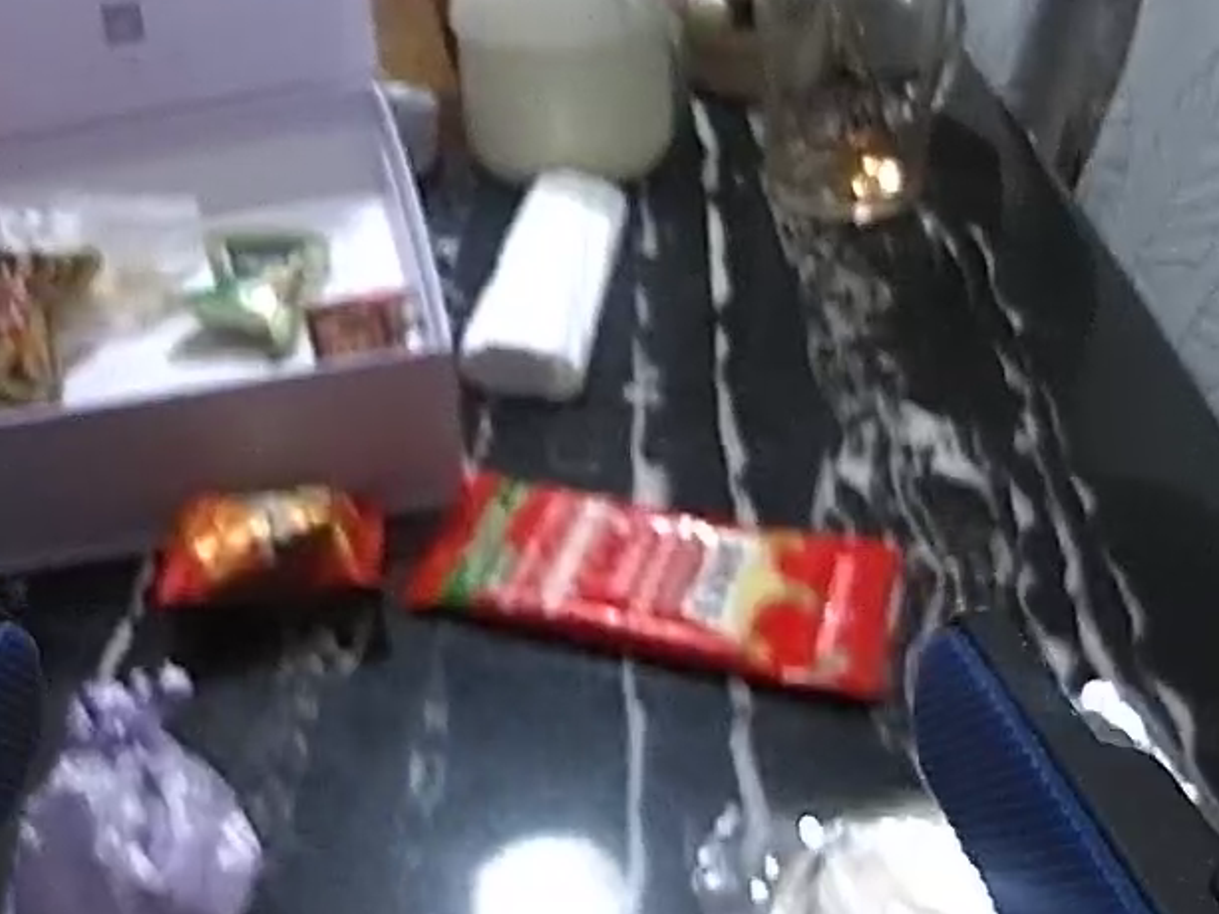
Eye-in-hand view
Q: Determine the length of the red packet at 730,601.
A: 5.4 in
